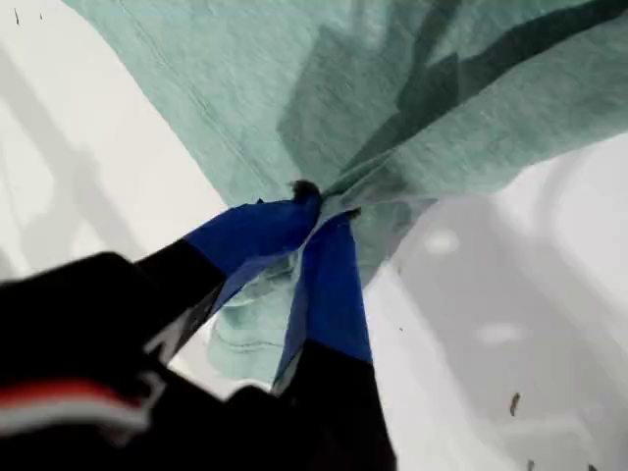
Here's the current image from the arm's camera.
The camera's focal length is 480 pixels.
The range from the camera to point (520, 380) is 17.1 cm.
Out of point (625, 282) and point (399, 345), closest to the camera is point (625, 282).
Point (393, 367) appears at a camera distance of 20.1 cm.
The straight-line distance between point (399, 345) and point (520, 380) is 4.5 cm.
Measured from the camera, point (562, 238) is 14.5 cm away.
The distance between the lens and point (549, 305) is 15.4 cm.
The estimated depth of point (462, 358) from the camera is 18.1 cm.
